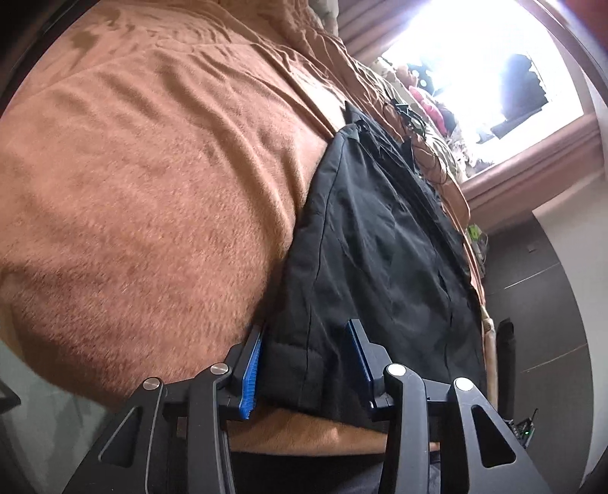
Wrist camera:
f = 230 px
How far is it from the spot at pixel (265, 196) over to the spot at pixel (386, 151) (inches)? About 13.2 in apart.
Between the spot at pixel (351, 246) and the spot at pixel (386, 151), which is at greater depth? That's the spot at pixel (386, 151).
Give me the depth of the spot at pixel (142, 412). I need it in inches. Roughly 1.9 in from the viewpoint.
